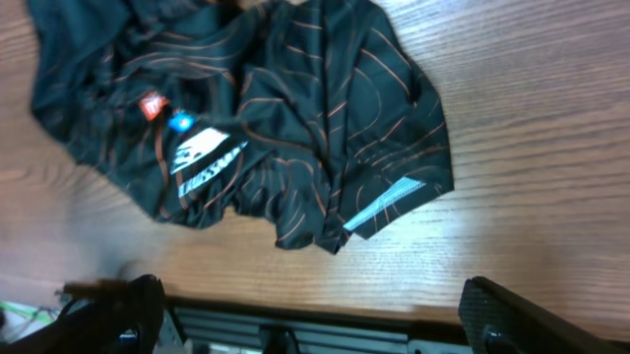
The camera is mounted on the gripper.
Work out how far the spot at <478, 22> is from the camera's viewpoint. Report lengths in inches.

8.5 inches

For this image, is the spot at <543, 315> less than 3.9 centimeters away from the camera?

Nope

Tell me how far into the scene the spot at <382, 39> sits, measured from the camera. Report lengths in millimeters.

222 millimeters

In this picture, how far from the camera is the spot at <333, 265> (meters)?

0.336 meters

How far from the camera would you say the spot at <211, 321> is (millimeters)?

412 millimeters

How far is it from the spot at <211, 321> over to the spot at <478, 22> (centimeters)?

43.0 centimeters

